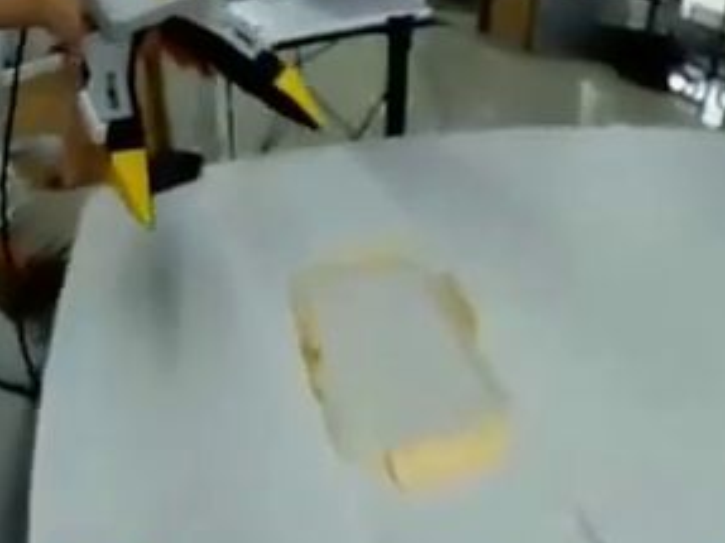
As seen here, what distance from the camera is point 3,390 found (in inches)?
11.80

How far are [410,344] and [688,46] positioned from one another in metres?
5.040

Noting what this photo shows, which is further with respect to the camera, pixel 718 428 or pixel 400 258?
pixel 400 258

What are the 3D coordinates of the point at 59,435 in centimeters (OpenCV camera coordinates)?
(-19.5, 9.6, 28.9)

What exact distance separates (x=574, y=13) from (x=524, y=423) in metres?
4.897

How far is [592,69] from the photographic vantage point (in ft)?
14.039

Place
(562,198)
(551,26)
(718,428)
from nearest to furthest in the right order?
(718,428) < (562,198) < (551,26)

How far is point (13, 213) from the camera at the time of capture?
77.7cm

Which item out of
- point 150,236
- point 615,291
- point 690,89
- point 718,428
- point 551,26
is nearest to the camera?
point 718,428

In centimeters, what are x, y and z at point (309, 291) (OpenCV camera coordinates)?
(-3.9, 1.5, 39.8)

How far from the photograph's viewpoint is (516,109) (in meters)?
3.153

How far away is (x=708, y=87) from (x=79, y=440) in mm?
4960

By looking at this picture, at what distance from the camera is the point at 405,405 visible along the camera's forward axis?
0.306 meters

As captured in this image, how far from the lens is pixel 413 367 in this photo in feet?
1.089

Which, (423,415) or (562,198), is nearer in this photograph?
(423,415)

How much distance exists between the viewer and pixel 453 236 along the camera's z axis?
46.3cm

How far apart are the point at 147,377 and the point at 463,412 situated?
204 mm

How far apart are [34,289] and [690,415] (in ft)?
2.610

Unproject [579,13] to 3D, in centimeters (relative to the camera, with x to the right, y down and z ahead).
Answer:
(186.3, -239.0, 416.7)

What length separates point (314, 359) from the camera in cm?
34.0

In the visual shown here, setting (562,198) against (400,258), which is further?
(562,198)

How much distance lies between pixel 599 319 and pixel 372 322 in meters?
0.168

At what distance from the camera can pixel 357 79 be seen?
304.0 cm
